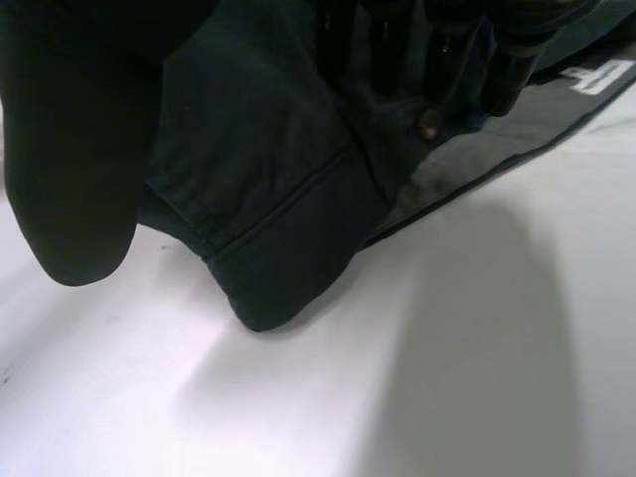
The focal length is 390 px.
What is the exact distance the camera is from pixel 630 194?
18.4cm
